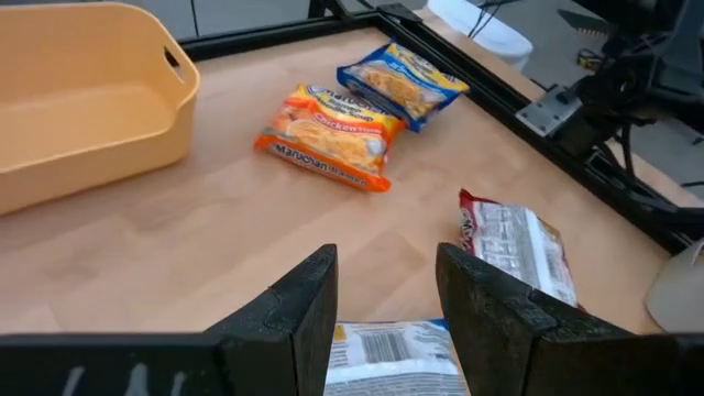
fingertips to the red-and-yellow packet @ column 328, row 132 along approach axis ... 26.0 cm
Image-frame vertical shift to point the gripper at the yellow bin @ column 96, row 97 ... up
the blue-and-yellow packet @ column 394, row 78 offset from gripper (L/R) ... 3.5 cm to the right
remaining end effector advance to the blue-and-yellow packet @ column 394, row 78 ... 34.7 cm
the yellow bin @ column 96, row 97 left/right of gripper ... left
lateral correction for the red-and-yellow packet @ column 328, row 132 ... 3.8 cm to the left
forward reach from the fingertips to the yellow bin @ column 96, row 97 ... 25.5 cm
